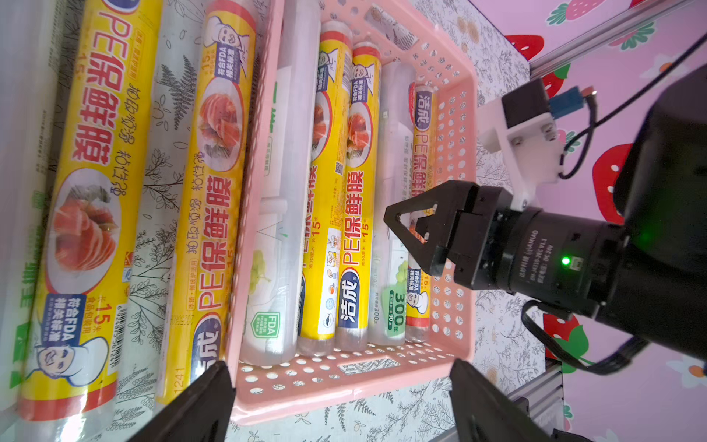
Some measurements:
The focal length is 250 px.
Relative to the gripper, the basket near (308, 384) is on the left.
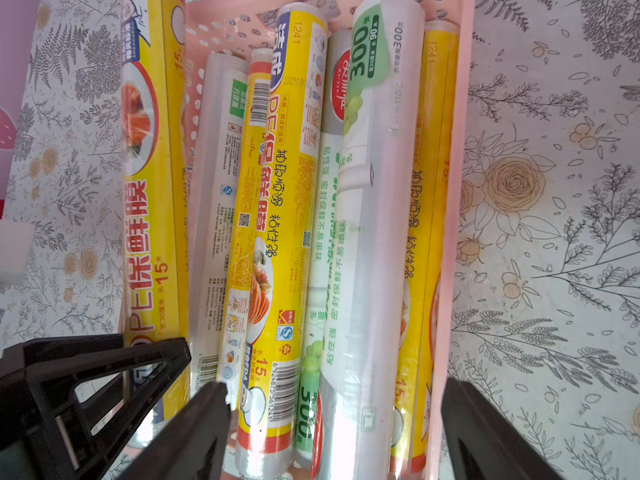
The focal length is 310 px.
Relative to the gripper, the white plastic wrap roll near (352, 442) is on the right.
